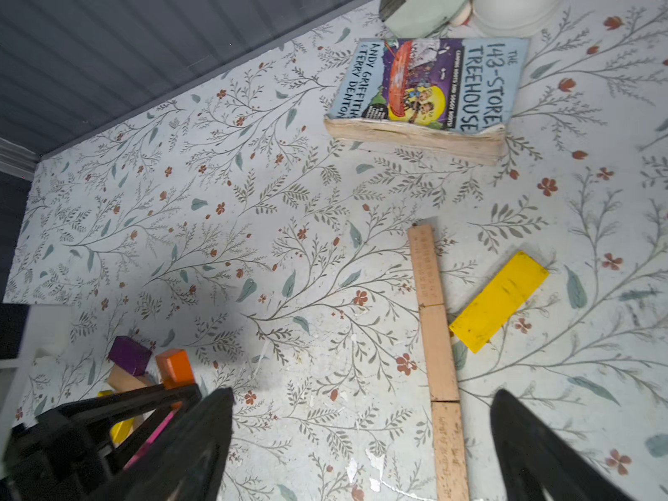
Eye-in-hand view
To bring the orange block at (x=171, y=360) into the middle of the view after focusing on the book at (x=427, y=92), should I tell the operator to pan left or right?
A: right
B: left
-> B
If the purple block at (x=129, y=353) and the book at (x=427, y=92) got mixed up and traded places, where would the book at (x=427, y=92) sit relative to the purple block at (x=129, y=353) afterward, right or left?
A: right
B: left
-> B
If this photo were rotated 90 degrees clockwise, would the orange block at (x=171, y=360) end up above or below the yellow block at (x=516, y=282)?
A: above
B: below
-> A
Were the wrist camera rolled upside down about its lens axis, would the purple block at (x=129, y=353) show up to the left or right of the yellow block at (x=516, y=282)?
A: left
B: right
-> B
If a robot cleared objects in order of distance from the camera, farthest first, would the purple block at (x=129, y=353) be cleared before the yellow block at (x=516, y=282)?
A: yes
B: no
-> A
